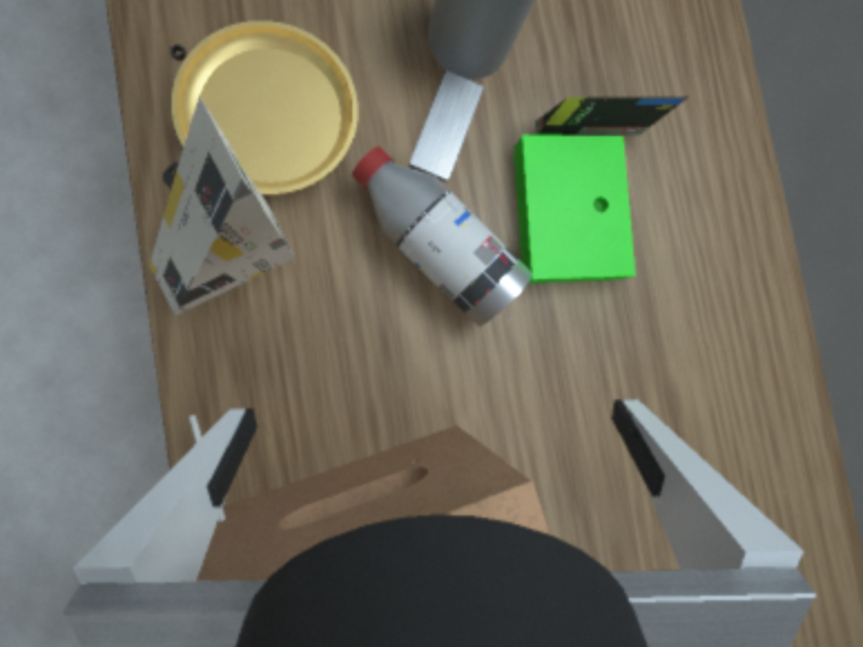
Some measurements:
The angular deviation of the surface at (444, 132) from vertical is 90 degrees.
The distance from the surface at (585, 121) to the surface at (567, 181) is 5 cm.
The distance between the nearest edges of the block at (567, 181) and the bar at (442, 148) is 4 cm.
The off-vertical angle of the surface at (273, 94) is 90 degrees.
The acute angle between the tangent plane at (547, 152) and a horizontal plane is 0 degrees.
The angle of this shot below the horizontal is 81 degrees.
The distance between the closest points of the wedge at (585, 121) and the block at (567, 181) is 1 cm.
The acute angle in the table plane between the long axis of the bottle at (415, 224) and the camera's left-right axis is 44 degrees.
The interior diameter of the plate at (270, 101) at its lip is 12 cm.
